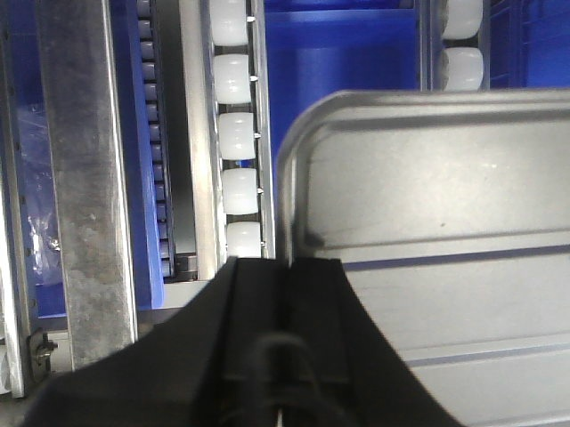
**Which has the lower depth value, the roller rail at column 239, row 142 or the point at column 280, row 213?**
The closer one is the point at column 280, row 213.

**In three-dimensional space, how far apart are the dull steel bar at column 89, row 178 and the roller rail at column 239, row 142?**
Looks like 8.9 cm.

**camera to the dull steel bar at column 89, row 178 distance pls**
Close to 24.8 cm.

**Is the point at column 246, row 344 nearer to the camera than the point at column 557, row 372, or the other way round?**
Looks like the point at column 246, row 344.

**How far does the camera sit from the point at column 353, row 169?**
11.7 cm from the camera.

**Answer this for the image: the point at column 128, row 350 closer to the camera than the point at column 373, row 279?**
Yes.

